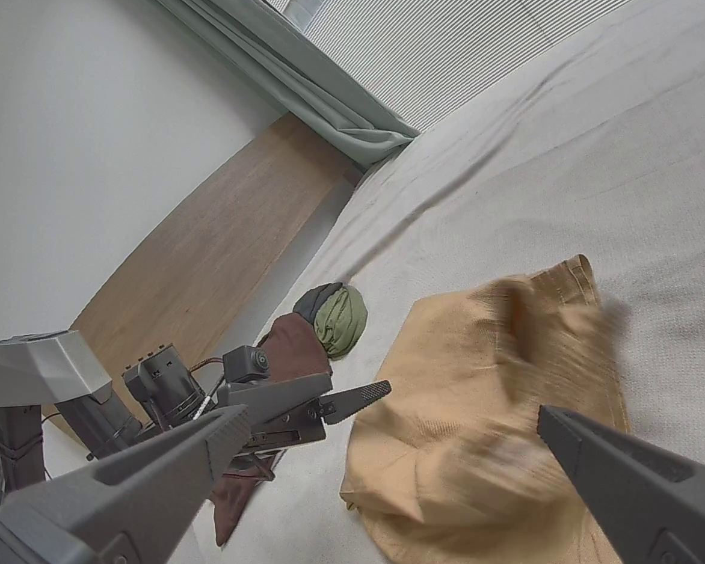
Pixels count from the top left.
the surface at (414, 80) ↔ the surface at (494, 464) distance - 1275 mm
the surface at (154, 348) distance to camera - 854 mm
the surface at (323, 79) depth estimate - 1119 mm
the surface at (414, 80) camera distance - 1055 mm
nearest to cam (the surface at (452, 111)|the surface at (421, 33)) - The surface at (421, 33)
